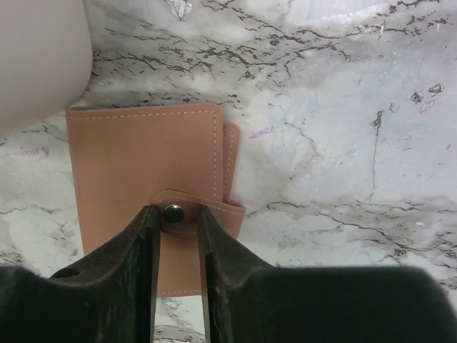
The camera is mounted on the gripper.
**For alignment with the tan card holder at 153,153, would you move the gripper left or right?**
The tan card holder? left.

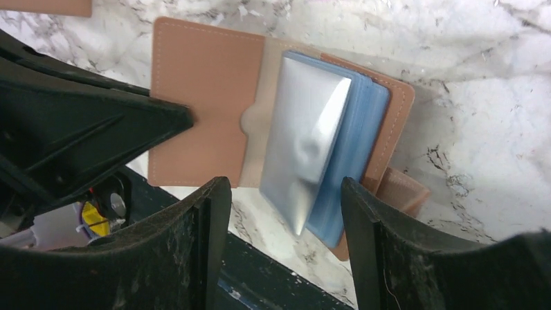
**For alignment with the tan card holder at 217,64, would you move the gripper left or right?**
The tan card holder at 217,64? left.

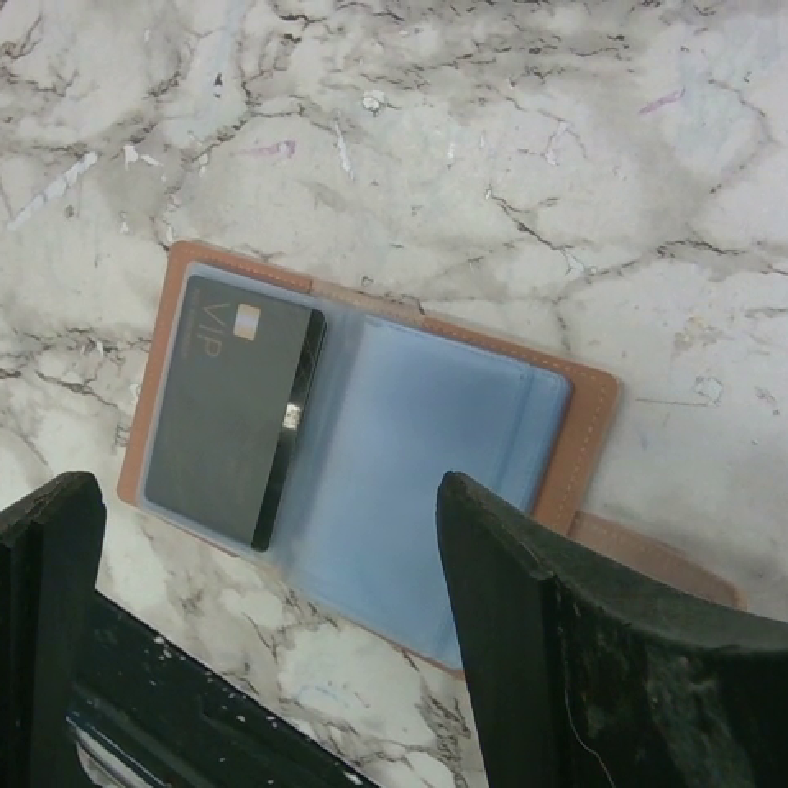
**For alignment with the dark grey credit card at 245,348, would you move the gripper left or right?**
The dark grey credit card? left.

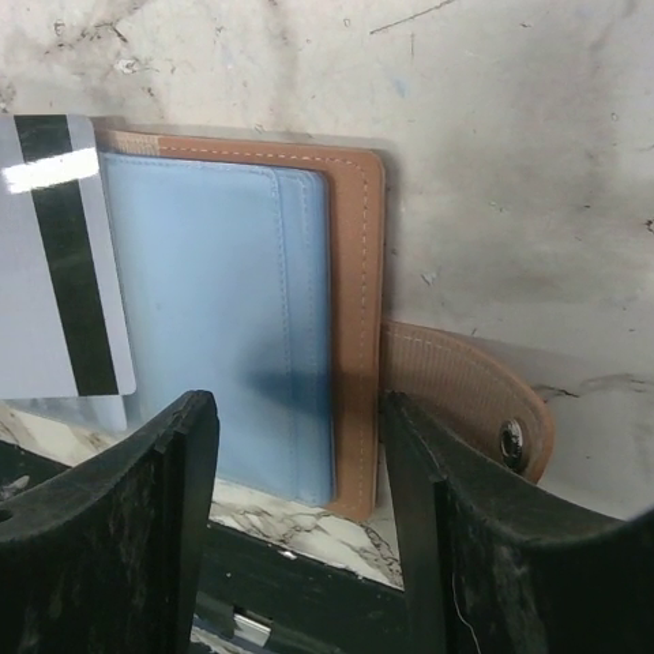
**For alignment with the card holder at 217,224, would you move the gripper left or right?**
The card holder at 217,224? left.

